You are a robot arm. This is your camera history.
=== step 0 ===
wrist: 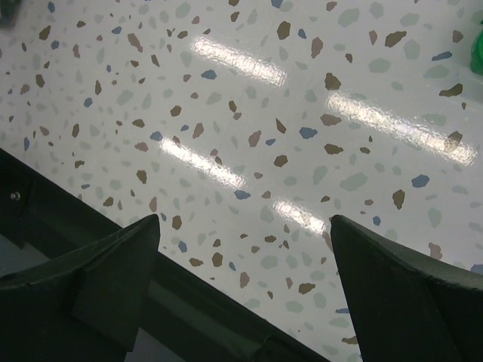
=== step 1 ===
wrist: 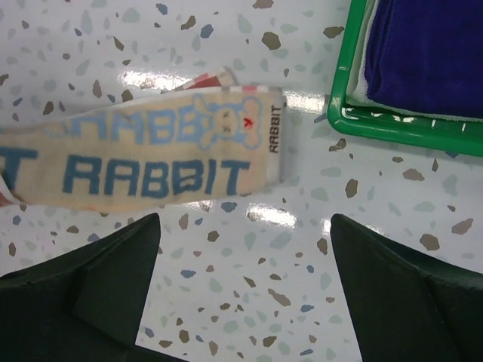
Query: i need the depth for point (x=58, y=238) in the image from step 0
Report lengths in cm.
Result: 44.4
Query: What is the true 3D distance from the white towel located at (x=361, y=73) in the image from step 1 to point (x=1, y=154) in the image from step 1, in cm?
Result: 36.7
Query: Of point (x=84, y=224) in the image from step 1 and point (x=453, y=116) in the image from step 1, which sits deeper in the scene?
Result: point (x=84, y=224) in the image from step 1
